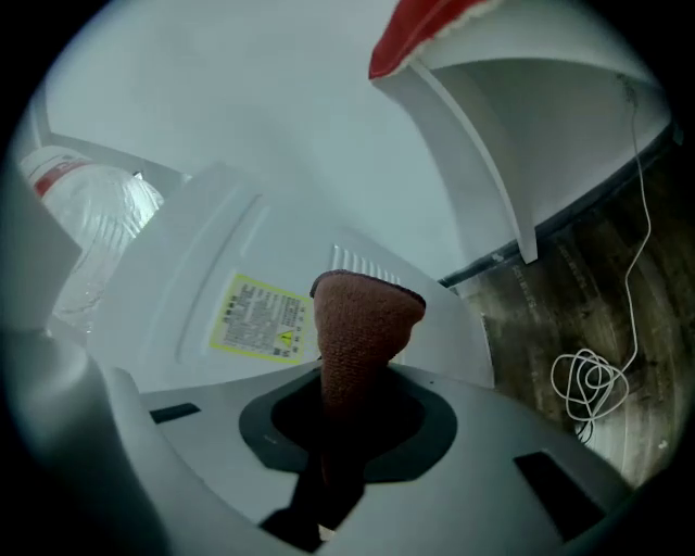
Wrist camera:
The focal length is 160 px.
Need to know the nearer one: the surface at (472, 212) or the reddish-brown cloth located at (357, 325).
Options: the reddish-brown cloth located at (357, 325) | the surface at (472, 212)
the reddish-brown cloth located at (357, 325)
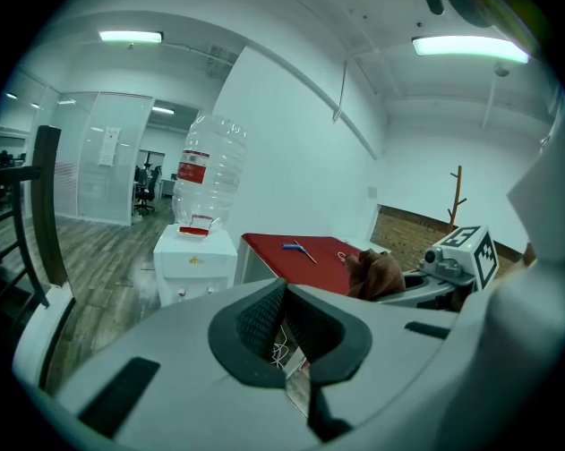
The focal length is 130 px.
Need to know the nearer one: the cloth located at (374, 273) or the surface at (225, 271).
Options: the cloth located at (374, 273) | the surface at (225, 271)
the cloth located at (374, 273)
